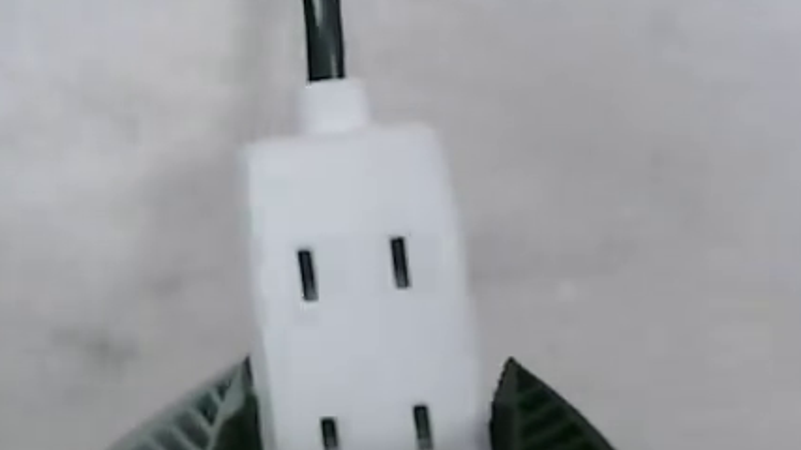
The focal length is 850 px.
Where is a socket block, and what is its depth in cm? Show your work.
Location: (357, 274)
Edges: (255, 325), (469, 299)
Span in pixels = sqrt((469 - 255)^2 + (325 - 299)^2) = 216 px
Physical span ≈ 2.7 cm
Distance from the camera = focal length * physical span / span in pixels = 850 * 2.7 / 216 = 10.6 cm
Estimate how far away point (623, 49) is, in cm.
13.7
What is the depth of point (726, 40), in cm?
13.5
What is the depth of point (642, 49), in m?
0.136
